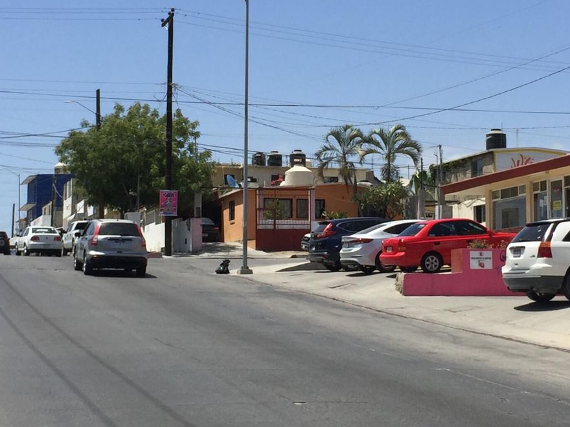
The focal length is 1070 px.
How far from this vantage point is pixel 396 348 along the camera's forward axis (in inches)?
660

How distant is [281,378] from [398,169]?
46.9 meters

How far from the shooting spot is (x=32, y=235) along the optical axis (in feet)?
167

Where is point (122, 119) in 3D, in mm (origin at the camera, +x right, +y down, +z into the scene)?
(-9169, -5326, 60428)

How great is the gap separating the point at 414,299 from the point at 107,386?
14299mm

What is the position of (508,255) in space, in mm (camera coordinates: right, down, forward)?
(4626, 875, 22026)

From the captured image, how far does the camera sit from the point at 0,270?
1266 inches

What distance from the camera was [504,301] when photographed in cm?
2397

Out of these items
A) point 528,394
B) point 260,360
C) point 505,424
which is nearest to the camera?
point 505,424

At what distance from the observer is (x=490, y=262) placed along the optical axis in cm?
2633

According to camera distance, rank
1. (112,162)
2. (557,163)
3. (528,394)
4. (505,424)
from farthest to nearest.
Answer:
(112,162) → (557,163) → (528,394) → (505,424)

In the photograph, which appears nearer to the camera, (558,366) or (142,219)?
(558,366)

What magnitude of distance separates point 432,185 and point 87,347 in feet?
151

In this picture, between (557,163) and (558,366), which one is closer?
(558,366)

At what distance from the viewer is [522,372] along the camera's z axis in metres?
14.2

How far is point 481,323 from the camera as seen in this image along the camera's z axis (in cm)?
2115

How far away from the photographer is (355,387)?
12514 mm

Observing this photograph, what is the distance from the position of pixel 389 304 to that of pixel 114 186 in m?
37.5

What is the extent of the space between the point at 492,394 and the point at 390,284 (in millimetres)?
16092

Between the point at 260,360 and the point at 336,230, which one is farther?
the point at 336,230

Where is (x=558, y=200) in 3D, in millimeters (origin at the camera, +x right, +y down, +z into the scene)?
(9519, -462, 37009)

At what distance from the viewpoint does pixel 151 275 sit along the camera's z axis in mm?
32983

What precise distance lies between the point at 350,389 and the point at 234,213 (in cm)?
4881
